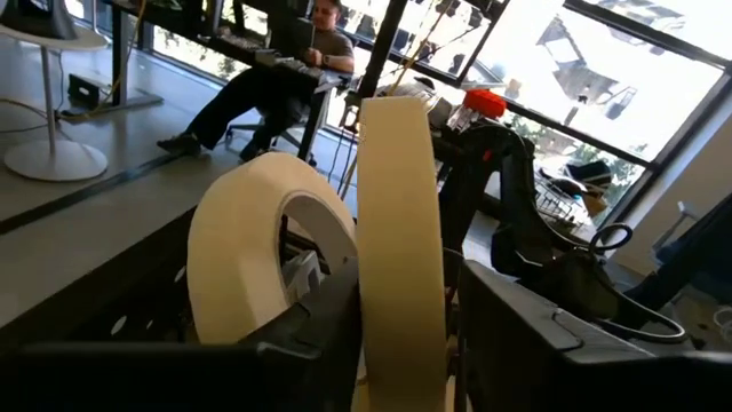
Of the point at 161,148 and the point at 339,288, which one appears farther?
the point at 161,148

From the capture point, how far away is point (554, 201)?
101.7 centimetres

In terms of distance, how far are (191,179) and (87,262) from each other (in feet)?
2.939

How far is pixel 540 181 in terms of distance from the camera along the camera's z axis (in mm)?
1120

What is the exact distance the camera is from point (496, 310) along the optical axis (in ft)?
0.250

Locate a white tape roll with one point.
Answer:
(257, 245)

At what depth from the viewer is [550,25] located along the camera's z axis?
9.182 ft

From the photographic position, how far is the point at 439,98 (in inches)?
47.74

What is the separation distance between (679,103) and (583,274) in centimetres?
336.6

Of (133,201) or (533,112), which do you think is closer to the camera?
(133,201)

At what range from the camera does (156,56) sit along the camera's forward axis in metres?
3.885

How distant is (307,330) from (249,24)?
265.7 centimetres

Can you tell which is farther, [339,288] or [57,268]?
[57,268]

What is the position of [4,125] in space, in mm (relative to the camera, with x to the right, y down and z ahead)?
(-2186, -505, 2196)

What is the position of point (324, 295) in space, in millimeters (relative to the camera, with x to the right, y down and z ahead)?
(-9, 18, 78)

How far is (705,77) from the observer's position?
2.720m

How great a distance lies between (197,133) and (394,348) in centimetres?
282.4

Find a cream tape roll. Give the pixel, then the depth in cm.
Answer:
[400, 218], 8.5 cm

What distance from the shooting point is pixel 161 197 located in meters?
2.136
